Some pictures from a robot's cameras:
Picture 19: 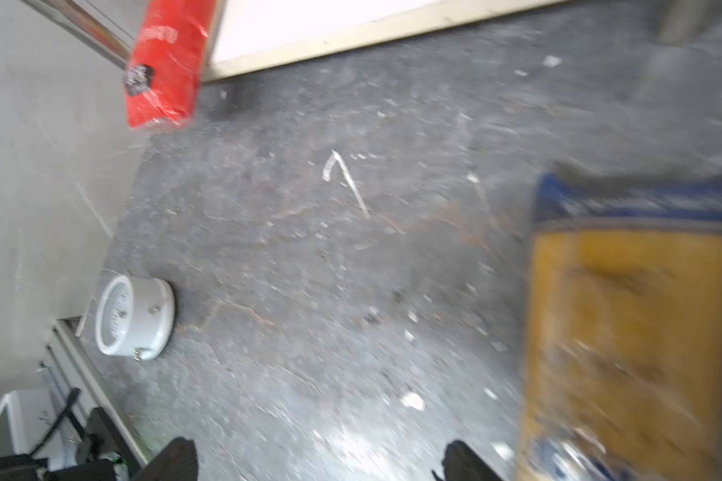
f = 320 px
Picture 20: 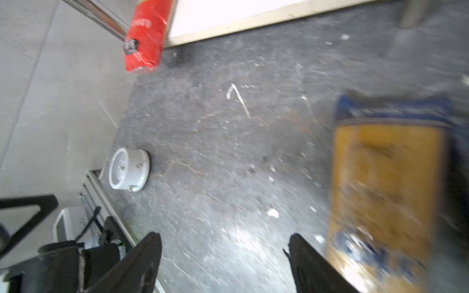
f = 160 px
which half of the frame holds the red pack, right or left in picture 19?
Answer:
Left
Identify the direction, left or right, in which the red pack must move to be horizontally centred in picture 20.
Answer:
Right
